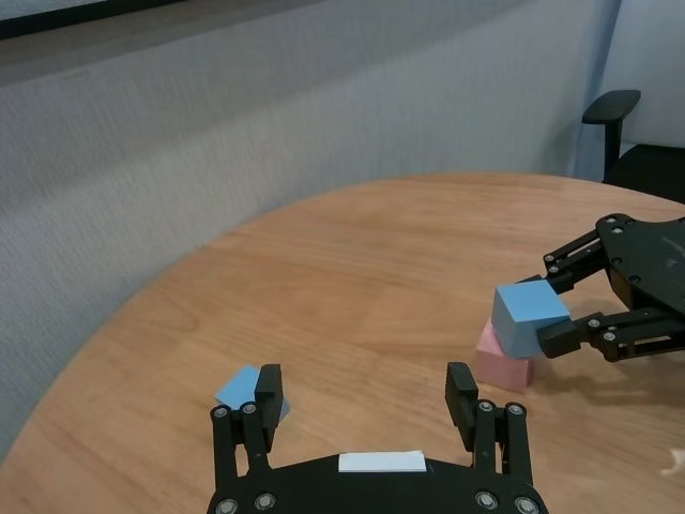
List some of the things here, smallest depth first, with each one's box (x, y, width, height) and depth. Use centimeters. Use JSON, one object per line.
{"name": "pink cube", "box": [475, 319, 57, 74], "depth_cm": 25.8}
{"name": "black office chair", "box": [582, 90, 103, 113], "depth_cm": 105.1}

